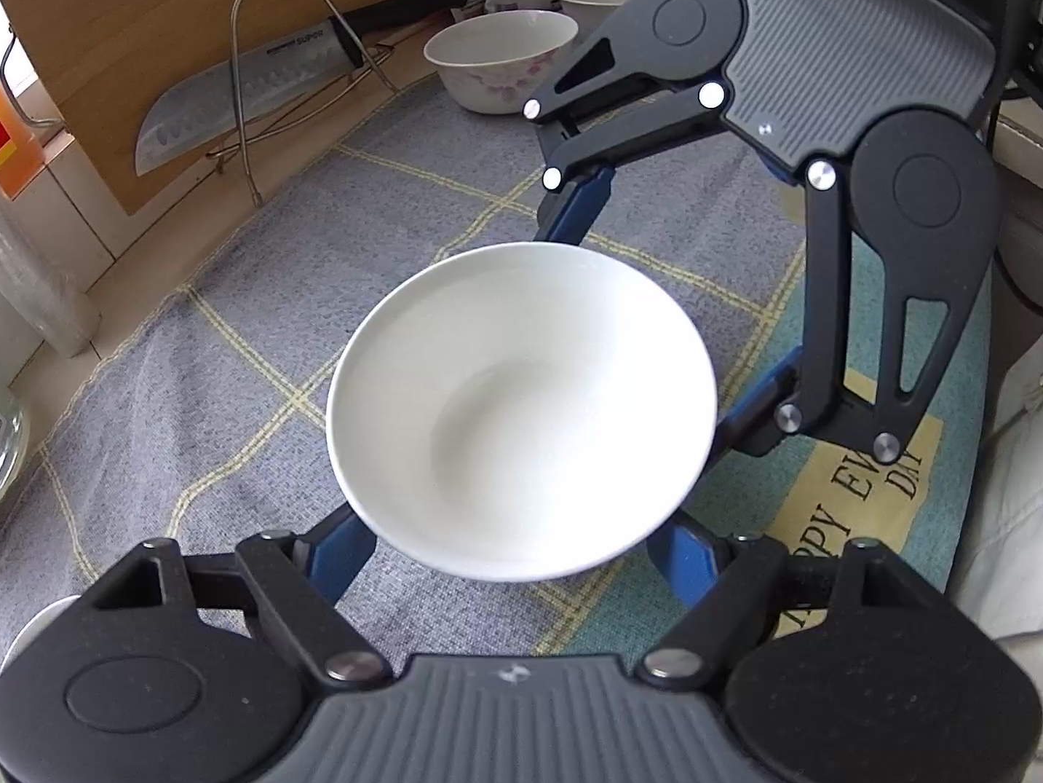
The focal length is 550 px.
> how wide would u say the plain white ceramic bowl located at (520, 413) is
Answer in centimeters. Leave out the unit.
10.7
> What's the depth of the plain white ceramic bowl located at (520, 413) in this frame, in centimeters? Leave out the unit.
17.9
